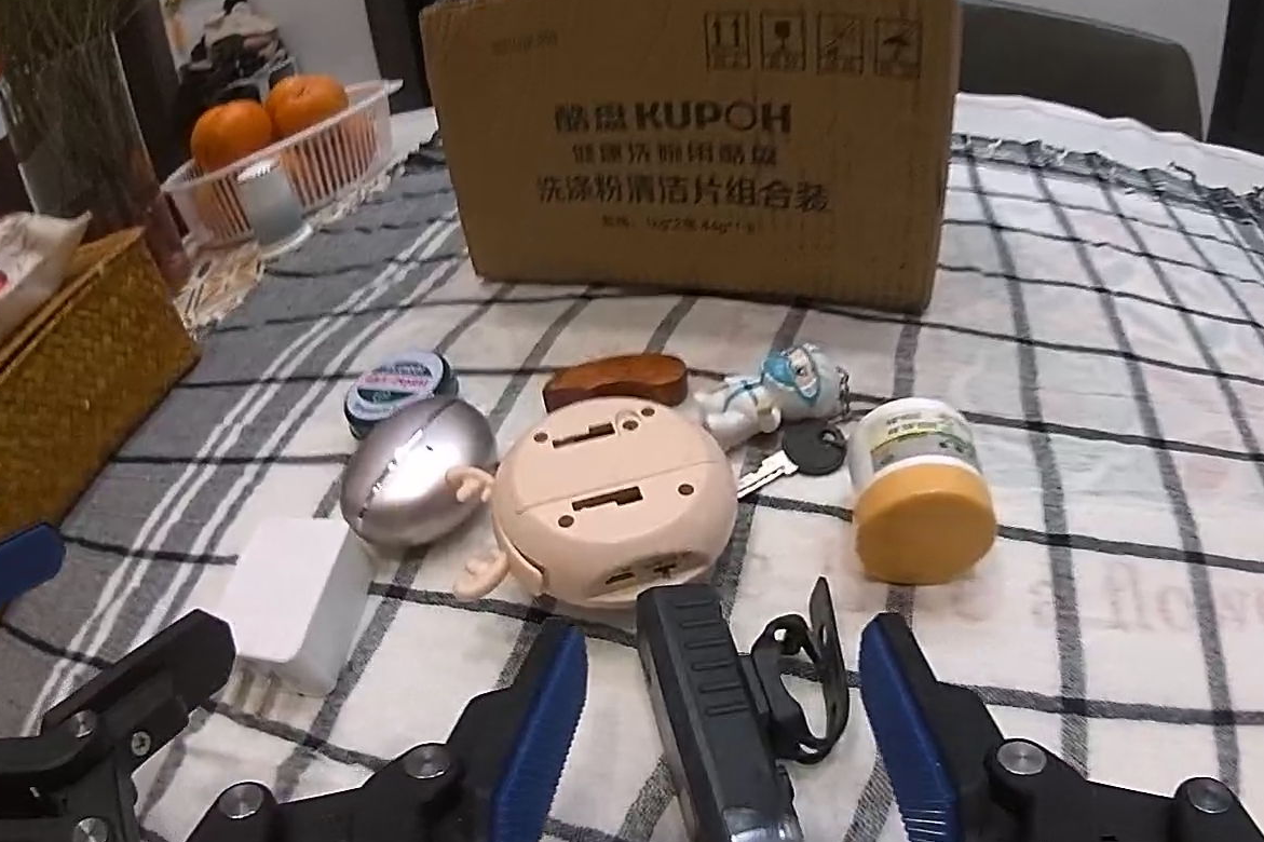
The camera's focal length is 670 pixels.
Q1. If the camera pans left, will the white charger drift toward the middle of the frame? Format: JSON
A1. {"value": "yes"}

Q2. After img = np.fliplr(img), which side of the white charger is the yellow-lidded jar on, left or right? Format: JSON
A2. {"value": "left"}

